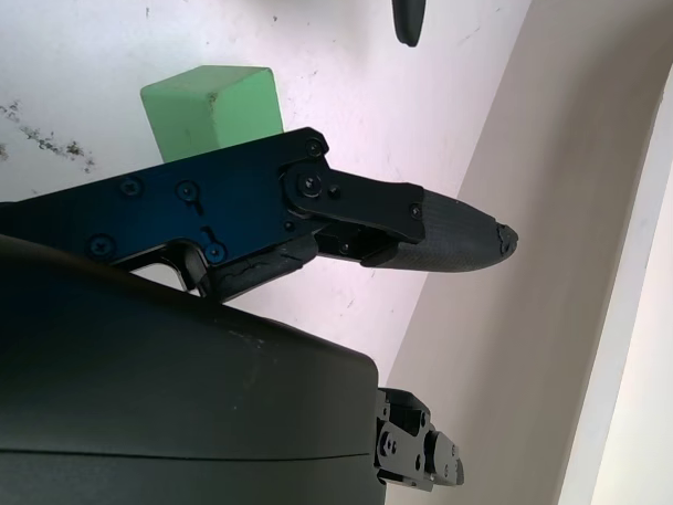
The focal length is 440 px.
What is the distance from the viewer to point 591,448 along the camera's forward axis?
59.1 centimetres

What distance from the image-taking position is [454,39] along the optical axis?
0.56 m

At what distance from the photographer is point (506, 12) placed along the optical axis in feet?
2.41

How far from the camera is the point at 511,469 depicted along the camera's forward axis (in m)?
0.69

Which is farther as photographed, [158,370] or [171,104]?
[171,104]

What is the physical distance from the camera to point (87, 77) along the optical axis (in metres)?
0.20

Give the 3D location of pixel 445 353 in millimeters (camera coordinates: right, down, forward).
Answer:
(191, 176, 757)

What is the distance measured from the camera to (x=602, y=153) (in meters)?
0.86

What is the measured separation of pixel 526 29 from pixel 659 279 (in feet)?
1.75

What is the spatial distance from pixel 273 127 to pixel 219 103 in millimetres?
43

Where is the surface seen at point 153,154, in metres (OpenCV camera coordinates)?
(-0.099, -0.053, 0.233)

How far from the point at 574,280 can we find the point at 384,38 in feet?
1.98

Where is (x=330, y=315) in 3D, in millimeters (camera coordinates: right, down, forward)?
(-6, 66, 456)

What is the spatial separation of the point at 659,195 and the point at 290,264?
762 mm

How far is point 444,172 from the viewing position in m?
0.67

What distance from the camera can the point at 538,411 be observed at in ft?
2.34

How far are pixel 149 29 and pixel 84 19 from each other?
0.107 feet

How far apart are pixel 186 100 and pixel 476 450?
2.348ft

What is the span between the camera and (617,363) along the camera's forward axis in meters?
0.61

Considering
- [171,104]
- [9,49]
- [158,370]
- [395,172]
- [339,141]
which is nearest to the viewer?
[158,370]

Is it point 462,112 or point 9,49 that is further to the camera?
point 462,112

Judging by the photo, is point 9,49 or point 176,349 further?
point 9,49

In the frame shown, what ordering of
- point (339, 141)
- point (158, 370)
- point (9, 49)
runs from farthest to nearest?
point (339, 141) > point (9, 49) > point (158, 370)
